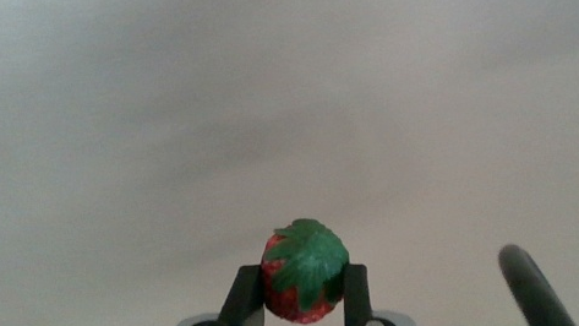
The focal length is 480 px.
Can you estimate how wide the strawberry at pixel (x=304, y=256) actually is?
2.6 centimetres
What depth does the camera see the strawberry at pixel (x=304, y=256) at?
14.5 centimetres
